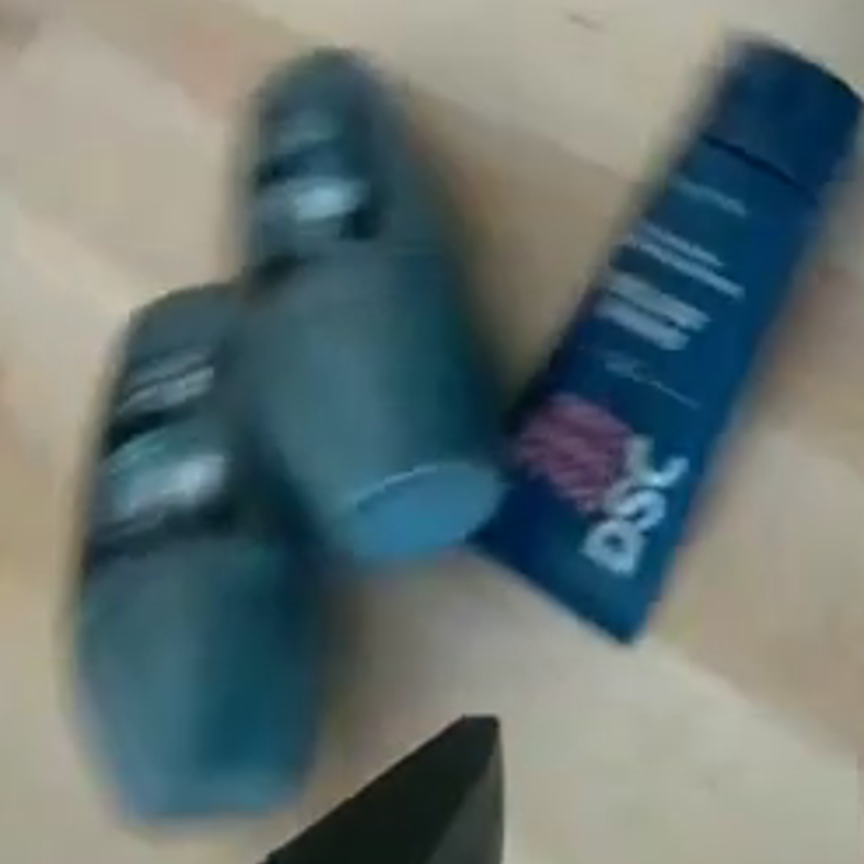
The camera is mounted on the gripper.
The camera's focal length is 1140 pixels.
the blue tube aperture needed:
35 mm
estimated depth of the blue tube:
198 mm
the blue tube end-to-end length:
104 mm
